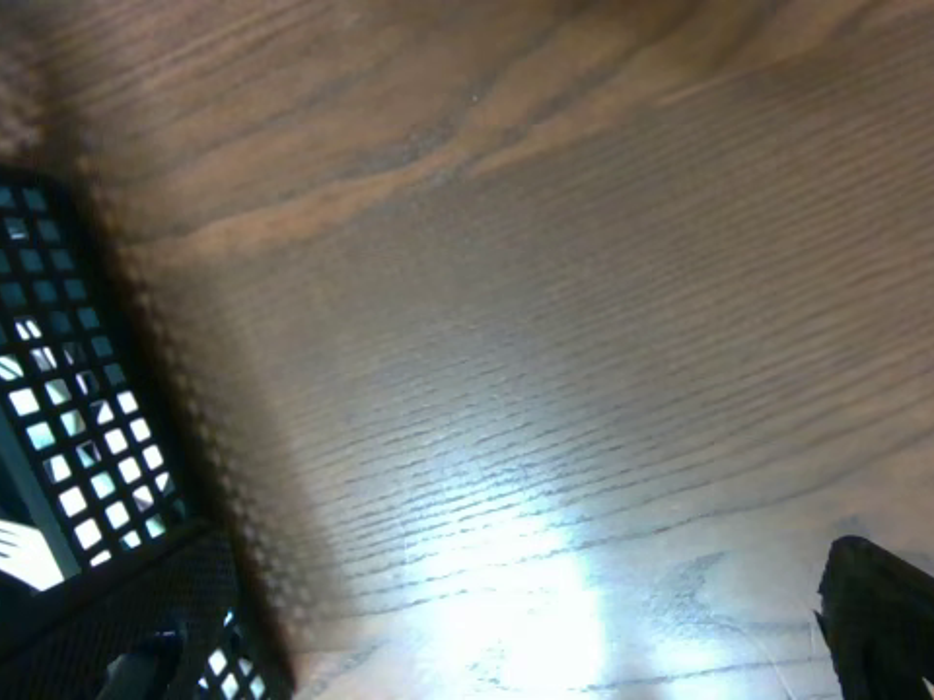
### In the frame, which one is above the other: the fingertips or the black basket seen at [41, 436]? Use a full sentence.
In the frame, the black basket seen at [41, 436] is above the fingertips.

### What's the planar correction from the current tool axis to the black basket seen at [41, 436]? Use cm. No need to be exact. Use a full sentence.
Aligning the claw with the black basket seen at [41, 436] in gripper coordinates takes 16 centimeters to the left and 4 centimeters down.

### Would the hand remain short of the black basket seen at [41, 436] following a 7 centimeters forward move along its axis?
yes

